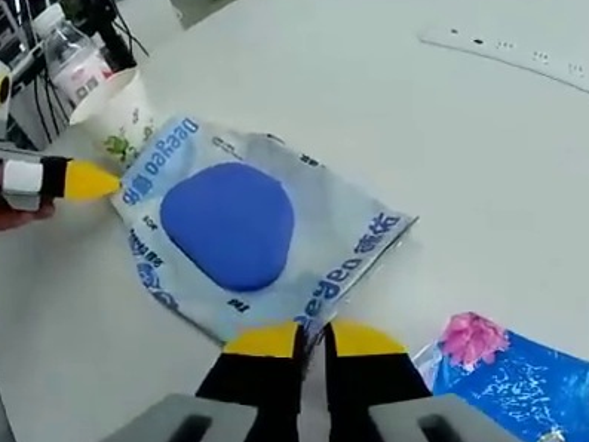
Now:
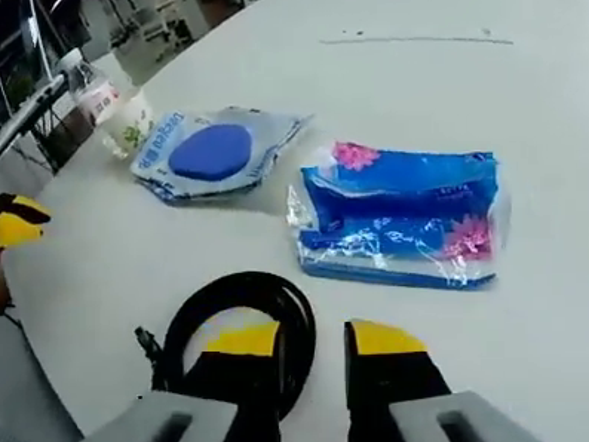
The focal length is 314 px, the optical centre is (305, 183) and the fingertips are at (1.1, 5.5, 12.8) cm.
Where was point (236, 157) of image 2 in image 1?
[264, 245]
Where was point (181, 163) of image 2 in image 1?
[174, 225]
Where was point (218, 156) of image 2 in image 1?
[234, 231]
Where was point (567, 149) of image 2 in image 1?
out of view
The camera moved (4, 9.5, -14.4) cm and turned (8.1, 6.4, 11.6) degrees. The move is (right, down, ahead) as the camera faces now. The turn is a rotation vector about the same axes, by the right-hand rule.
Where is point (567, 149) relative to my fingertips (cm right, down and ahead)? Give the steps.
Same point in image 1: out of view, so can't triangulate
Estimated depth ≈ 19.0 cm
Right of the camera ≈ 21.6 cm
Down from the camera ≈ -2.8 cm
Offset = (right, down, depth) - fingertips = (21.6, -2.8, 19.0) - (1.1, 5.5, 12.8) = (20.5, -8.3, 6.2) cm
Between the fingers? no
